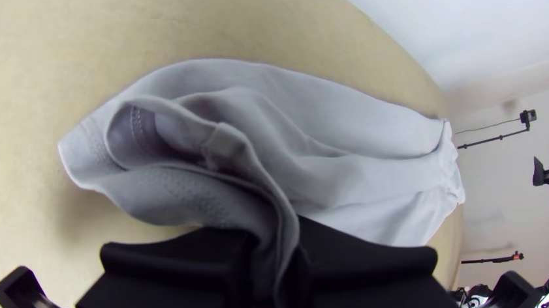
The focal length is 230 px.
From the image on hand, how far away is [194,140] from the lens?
0.288 feet

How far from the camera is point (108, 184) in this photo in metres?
0.074

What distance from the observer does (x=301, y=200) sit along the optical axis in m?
0.131

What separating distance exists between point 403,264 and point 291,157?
0.312 ft

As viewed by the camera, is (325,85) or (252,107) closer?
(252,107)

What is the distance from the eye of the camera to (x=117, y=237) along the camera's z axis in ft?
0.249

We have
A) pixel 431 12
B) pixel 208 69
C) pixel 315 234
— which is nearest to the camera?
pixel 315 234

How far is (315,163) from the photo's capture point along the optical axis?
142mm

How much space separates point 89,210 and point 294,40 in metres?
0.176

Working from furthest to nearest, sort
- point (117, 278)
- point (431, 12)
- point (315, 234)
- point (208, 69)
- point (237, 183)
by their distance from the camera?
point (431, 12) > point (208, 69) > point (237, 183) > point (315, 234) > point (117, 278)

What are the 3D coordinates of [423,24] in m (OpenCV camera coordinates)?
(0.321, -0.277, 0.341)

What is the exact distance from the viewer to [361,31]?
9.74 inches

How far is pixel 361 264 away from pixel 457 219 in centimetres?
74.4

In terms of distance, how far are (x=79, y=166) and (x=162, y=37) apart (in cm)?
8.0

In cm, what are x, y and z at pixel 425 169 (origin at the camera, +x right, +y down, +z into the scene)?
(19.4, 2.0, 24.2)

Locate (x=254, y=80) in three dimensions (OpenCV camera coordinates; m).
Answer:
(-0.012, -0.044, 0.131)

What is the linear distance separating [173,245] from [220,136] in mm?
46

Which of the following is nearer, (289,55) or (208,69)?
(208,69)

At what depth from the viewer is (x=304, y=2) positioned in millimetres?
185

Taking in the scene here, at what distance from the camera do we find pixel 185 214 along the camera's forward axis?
0.082 m

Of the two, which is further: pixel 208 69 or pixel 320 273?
pixel 208 69

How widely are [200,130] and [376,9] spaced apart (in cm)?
40.3

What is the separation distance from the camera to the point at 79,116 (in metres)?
0.072
